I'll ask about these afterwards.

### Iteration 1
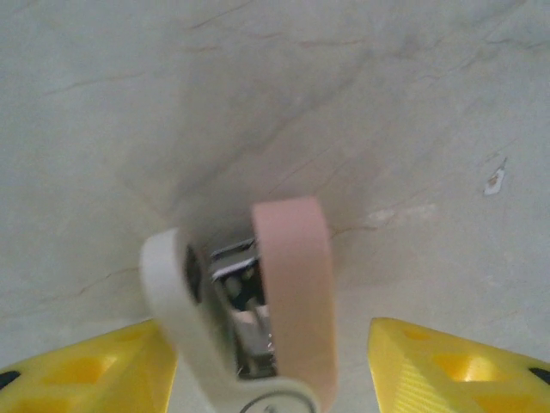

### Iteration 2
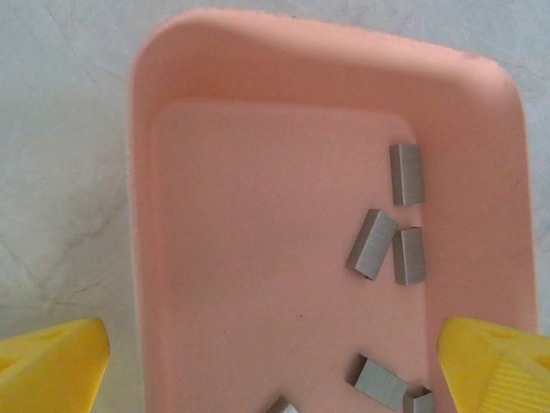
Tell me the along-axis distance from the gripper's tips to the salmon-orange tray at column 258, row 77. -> 4.2 cm
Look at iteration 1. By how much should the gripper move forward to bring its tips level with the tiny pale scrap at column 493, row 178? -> 2.3 cm
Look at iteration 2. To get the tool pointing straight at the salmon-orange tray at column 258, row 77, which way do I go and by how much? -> Left: 0.4 cm and up: 6.3 cm
